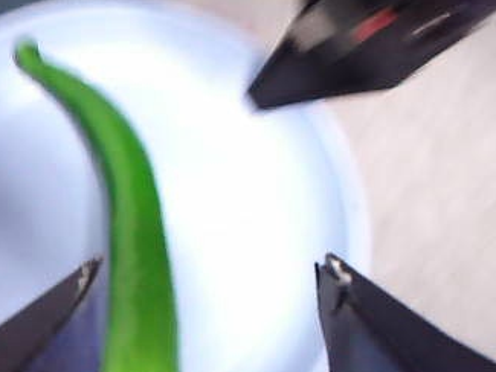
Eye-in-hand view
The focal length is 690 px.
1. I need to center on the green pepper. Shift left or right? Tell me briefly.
Left, I think.
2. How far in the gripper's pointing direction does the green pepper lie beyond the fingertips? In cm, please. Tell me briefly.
The green pepper is 9.5 cm ahead.
